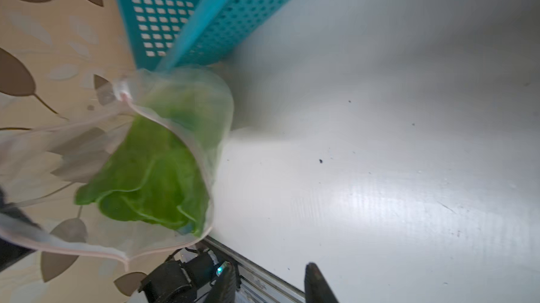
1. Shift needed to aim at the green chinese cabbage at pixel (151, 179), excluding any forward motion, in cm? Use signs: + is right and up.
-8.9, +0.8
2. Would moving the gripper 4 cm in its pointing direction leave it still before the green chinese cabbage at pixel (151, 179)? Return a boolean.
true
